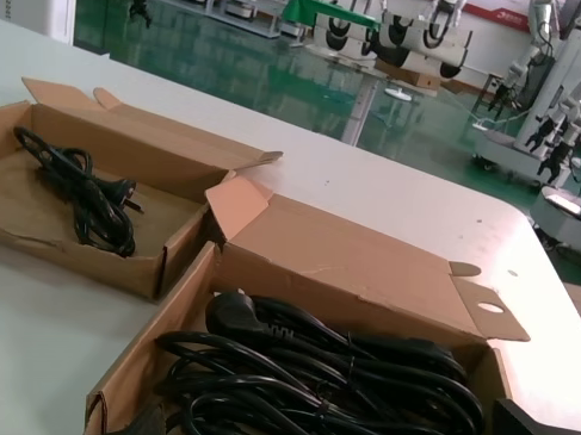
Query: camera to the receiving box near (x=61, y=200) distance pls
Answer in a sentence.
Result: The distance between the lens and the receiving box near (x=61, y=200) is 46 cm.
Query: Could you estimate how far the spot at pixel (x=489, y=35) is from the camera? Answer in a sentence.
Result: In this image, the depth of the spot at pixel (x=489, y=35) is roughly 492 cm.
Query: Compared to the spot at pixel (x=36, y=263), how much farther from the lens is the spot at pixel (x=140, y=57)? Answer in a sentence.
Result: The distance from the camera to the spot at pixel (x=140, y=57) exceeds that to the spot at pixel (x=36, y=263) by 313 cm.
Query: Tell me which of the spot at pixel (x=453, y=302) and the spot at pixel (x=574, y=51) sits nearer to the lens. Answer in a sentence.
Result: In this photo, of the spot at pixel (x=453, y=302) and the spot at pixel (x=574, y=51), the one closer to the camera is the spot at pixel (x=453, y=302).
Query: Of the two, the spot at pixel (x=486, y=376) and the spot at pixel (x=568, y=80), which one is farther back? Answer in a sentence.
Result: Ranking the spot at pixel (x=486, y=376) and the spot at pixel (x=568, y=80) by depth, the farther comes out as the spot at pixel (x=568, y=80).
